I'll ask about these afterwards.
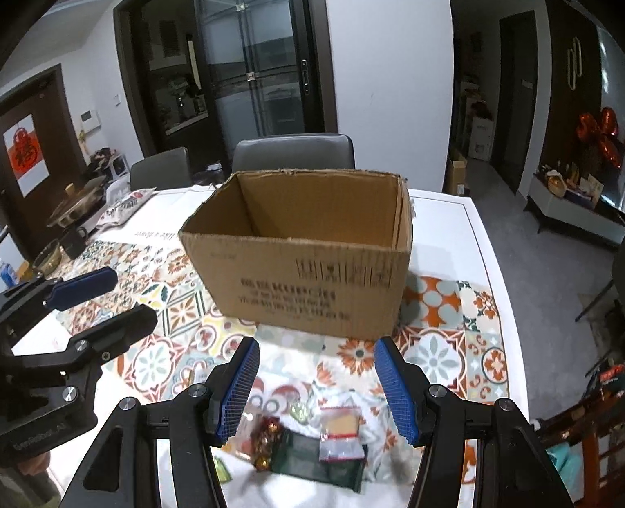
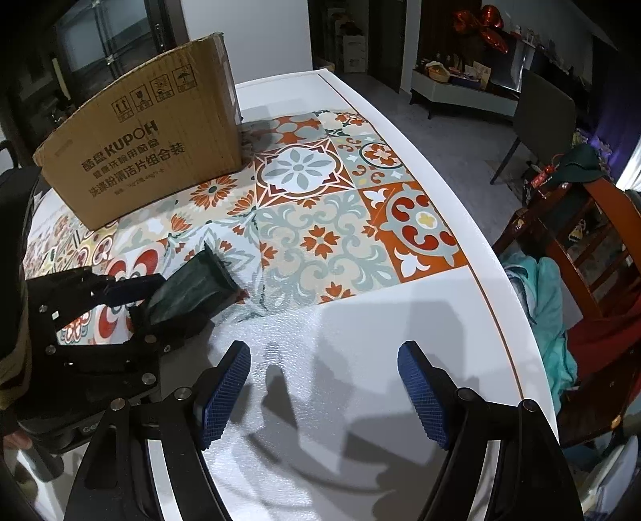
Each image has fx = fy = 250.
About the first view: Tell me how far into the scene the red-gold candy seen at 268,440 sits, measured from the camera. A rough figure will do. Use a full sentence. The red-gold candy seen at 268,440 lies at roughly 20 cm from the camera.
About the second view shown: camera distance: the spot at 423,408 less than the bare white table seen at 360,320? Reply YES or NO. YES
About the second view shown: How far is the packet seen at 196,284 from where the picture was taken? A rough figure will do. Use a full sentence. The packet seen at 196,284 is at a depth of 15 cm.
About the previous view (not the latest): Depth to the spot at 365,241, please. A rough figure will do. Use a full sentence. The spot at 365,241 sits 36 cm from the camera.
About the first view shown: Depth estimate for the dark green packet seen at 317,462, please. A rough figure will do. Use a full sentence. Looking through the camera, the dark green packet seen at 317,462 is about 18 cm away.
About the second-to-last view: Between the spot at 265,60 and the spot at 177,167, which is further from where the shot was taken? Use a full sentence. Of the spot at 177,167 and the spot at 265,60, the one with the larger depth is the spot at 265,60.
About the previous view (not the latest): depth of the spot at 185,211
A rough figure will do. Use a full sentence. Measured from the camera, the spot at 185,211 is 62 cm away.
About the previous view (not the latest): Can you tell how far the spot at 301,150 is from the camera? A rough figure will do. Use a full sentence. The depth at the spot at 301,150 is 65 cm.
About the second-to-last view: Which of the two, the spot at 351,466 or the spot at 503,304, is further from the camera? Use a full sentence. Depth comparison of the spot at 351,466 and the spot at 503,304: the farther is the spot at 503,304.
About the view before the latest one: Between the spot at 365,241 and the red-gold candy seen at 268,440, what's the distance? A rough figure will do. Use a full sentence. The actual distance between the spot at 365,241 and the red-gold candy seen at 268,440 is close to 29 cm.
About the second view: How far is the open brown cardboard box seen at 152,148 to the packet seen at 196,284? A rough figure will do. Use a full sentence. distance from the open brown cardboard box seen at 152,148 to the packet seen at 196,284 is roughly 15 cm
